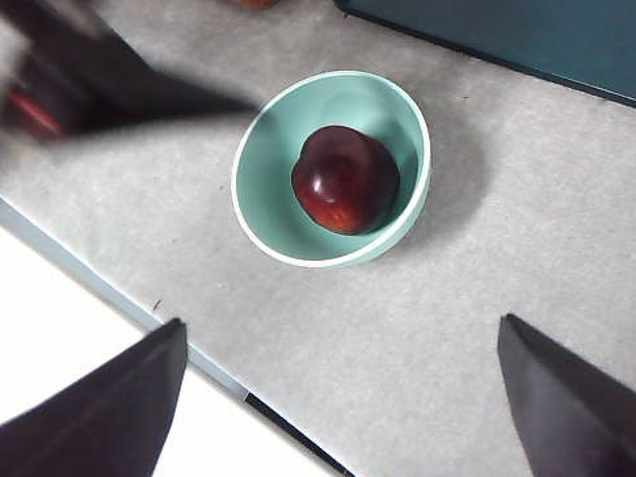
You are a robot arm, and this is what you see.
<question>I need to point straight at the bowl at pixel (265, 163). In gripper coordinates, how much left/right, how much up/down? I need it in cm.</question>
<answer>left by 5.0; down by 4.7</answer>
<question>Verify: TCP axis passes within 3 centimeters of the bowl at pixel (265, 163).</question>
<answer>no</answer>
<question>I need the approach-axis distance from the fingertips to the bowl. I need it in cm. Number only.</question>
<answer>25.6</answer>
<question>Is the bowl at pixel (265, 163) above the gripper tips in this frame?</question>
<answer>yes</answer>
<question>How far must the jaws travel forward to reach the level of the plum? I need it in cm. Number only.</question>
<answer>19.6</answer>
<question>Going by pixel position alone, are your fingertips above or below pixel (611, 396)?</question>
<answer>above</answer>
